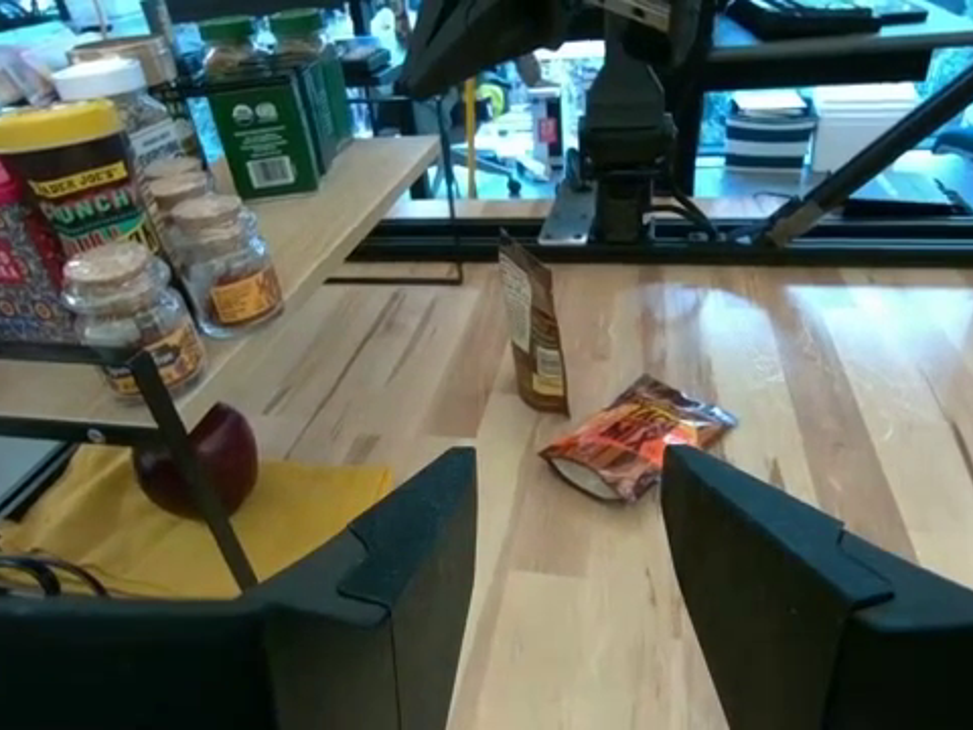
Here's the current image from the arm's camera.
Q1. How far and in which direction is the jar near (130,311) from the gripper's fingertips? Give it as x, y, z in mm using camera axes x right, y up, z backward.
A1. (-155, 43, -147)

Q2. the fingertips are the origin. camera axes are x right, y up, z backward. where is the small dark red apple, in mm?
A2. (-173, -24, -278)

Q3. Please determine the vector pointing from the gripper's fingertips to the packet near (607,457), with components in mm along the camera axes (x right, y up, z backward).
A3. (58, -34, -304)

